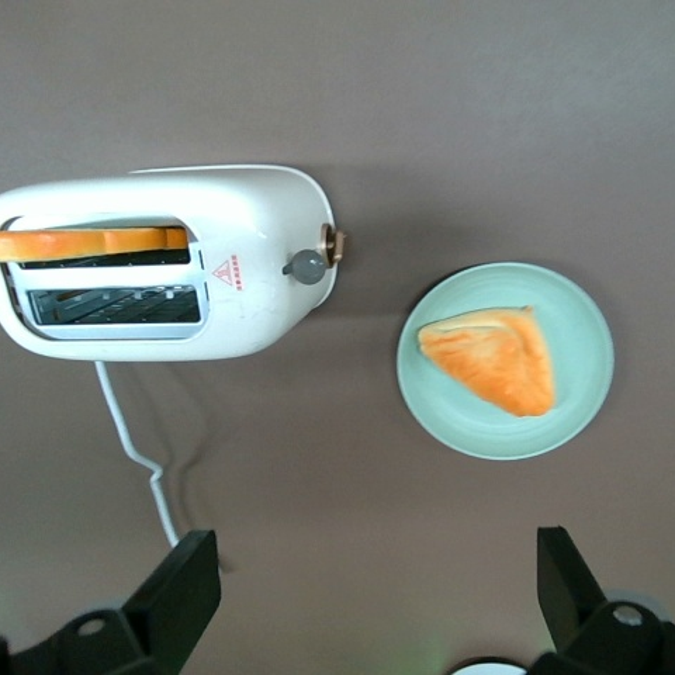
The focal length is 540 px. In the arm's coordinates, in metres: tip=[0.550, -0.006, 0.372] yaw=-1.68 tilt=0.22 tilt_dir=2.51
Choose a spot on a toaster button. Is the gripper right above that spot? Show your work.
Toaster button: at (305, 266)
Going straight down, the gripper lands at: (452, 268)
Gap right in the picture: about -0.092 m
Gap up in the picture: about 0.031 m
Picture right, in the arm's axes = (cos(yaw), sin(yaw)) = (cos(-1.68), sin(-1.68)) = (-0.109, -0.994)
Picture up, in the arm's axes = (-sin(yaw), cos(yaw)) = (0.994, -0.109)
Move = gap right * picture right + gap up * picture up = -0.092 * (-0.109, -0.994) + 0.031 * (0.994, -0.109) = (0.041, 0.088) m
Target = tip + move = (0.550, -0.006) + (0.041, 0.088) = (0.591, 0.082) m
Distance to move = sqrt(0.041^2 + 0.088^2) = 0.097 m
Lined up (within 0.02 m)? 0.097 >= 0.02, so no
